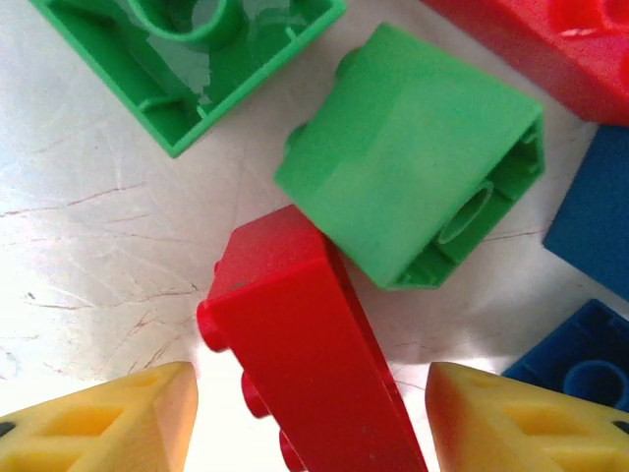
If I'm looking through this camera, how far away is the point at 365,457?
About 2.8 inches
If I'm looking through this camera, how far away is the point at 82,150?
About 3.0 inches
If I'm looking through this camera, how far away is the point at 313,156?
About 2.5 inches
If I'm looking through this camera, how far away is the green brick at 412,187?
About 2.1 inches
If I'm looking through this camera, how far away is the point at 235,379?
About 3.9 inches
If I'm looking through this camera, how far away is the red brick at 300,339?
About 2.3 inches
